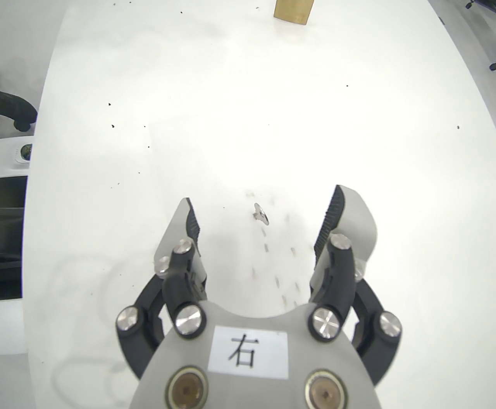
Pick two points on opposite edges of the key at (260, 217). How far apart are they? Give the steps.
Physical size: about 1.9 cm
Endpoints: (254, 208), (266, 225)
Size in the image = sqrt((266 - 254)^2 + (225 - 208)^2) = 21 px
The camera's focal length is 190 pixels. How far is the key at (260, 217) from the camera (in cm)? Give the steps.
Distance = focal length * physical size / size in the image = 190 * 1.9 / 21 = 17.2 cm
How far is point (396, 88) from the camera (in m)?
0.223
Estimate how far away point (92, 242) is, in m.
0.159
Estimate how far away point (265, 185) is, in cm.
17.9
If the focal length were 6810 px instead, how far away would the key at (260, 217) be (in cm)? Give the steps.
Distance = focal length * physical size / size in the image = 6810 * 1.9 / 21 = 616.1 cm
